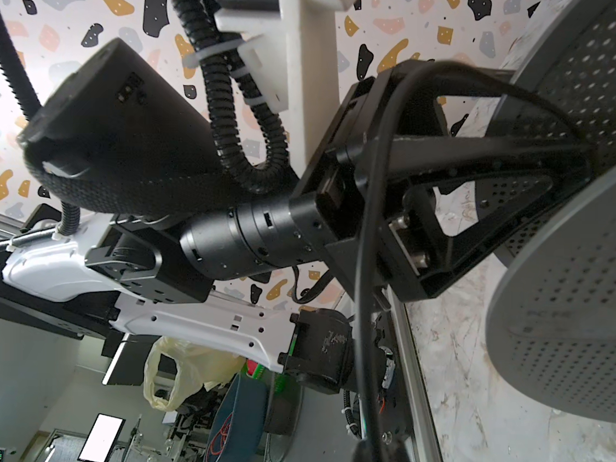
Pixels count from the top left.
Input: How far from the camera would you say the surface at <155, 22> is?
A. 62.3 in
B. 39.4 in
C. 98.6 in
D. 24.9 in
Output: D
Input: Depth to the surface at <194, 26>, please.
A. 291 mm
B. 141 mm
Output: B
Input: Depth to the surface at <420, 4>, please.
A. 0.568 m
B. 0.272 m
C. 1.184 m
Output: A
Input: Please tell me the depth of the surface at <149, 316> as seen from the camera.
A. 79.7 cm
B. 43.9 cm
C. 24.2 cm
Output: B
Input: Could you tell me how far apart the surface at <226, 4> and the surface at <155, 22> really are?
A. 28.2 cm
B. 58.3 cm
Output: B
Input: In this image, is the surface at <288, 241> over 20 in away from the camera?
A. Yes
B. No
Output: B
